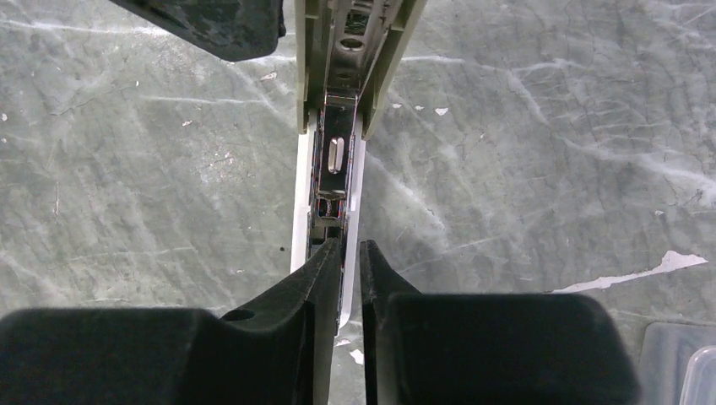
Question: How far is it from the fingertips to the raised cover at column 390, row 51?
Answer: Approx. 7.9 cm.

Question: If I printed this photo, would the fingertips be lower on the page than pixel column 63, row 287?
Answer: No.

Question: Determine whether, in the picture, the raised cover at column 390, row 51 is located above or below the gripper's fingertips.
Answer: Above.

